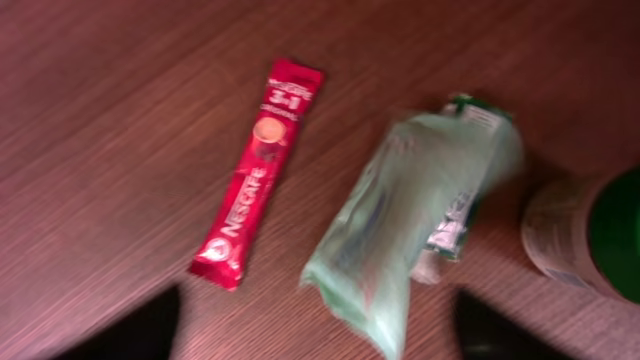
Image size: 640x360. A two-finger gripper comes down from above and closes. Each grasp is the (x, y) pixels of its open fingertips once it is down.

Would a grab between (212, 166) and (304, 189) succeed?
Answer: Yes

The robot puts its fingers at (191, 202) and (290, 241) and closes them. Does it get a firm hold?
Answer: Yes

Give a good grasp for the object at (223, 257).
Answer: [[228, 157], [294, 182]]

